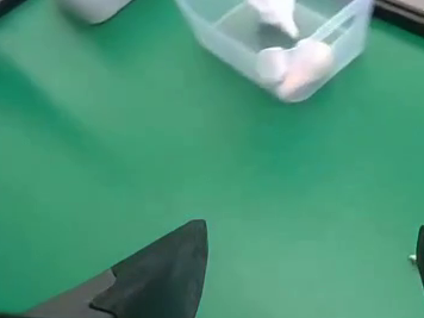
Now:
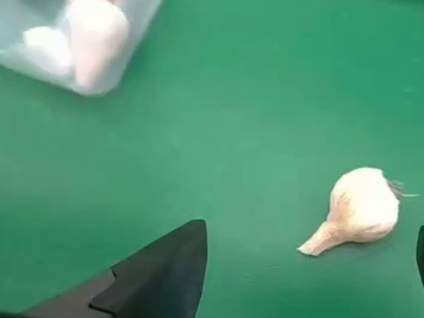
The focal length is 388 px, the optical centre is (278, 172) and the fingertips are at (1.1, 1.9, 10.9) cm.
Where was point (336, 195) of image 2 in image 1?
out of view
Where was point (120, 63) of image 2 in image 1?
[314, 87]
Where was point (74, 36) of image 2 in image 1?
[296, 59]
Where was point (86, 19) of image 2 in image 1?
[308, 51]
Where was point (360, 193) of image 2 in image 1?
out of view
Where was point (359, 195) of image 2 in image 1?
out of view
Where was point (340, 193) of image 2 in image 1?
out of view
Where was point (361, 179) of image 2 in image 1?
out of view
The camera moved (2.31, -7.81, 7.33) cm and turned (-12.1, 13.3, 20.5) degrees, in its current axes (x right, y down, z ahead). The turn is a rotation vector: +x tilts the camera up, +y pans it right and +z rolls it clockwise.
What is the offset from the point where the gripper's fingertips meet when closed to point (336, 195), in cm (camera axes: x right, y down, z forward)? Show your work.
Same point in image 1: out of view, so can't triangulate
Depth by eye ≈ 24.4 cm
Right of the camera = (x − centre x) × depth / focal length = (336 − 278) × 24.4 / 388 = 3.6 cm
Down from the camera = (y − centre y) × depth / focal length = (195 − 172) × 24.4 / 388 = 1.4 cm
Offset = (right, down, depth) − fingertips = (3.6, 1.4, 24.4) − (1.1, 1.9, 10.9) = (2.5, -0.5, 13.5) cm
Between the fingers? no
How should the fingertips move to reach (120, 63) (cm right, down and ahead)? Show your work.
Same point in image 1: (314, 87)
Lens distortion: small
With the camera's turn undone = (314, 87) rotated by (12.1, -13.3, -20.5) degrees = (174, 4)
Disparity in y = 4 − 63 = -59 px
Pixels from centre = 4 − 172 = -168 px
Depth = (focal length × move down − pixels from centre × move ahead) / disparity = (388 × (-7.81) − (-168) × 7.33) / (-59) = (-3030.28 − (-1231.44)) / (-59) = -1798.84 / (-59) = 30.5 cm
Right of the camera = (x − centre x) × depth / focal length = (120 − 278) × 30.5 / 388 = -12.4 cm
Down from the camera = (y − centre y) × depth / focal length = (63 − 172) × 30.5 / 388 = -8.6 cm
Offset = (right, down, depth) − fingertips = (-12.4, -8.6, 30.5) − (1.1, 1.9, 10.9) = (-13.5, -10.5, 19.6) cm
Between the fingers? no
